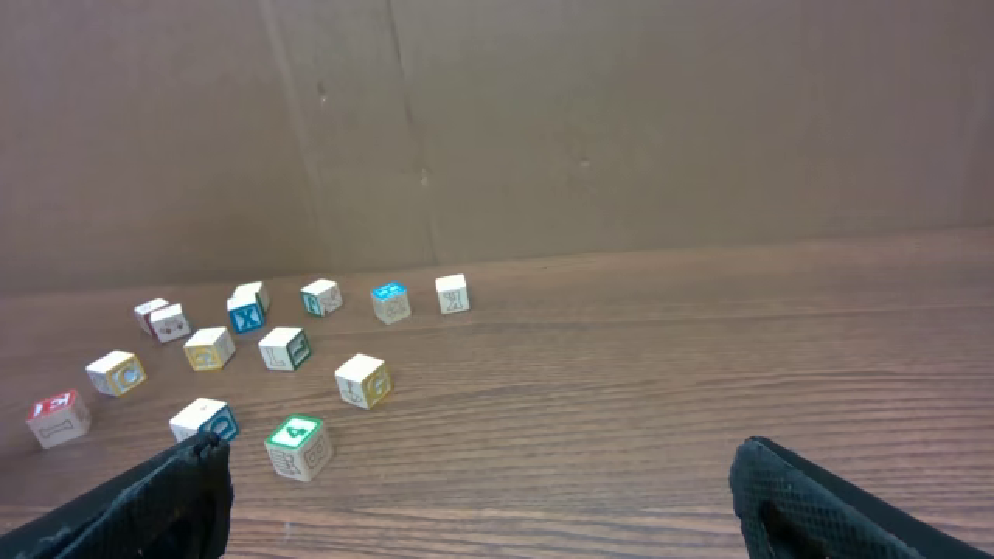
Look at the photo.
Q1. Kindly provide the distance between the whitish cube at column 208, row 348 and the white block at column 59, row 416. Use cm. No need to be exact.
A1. 12cm

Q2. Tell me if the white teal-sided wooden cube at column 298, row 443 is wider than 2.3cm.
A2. yes

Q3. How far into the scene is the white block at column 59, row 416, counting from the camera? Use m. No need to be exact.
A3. 0.41m

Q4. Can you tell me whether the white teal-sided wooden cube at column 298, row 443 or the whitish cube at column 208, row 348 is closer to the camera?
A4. the white teal-sided wooden cube

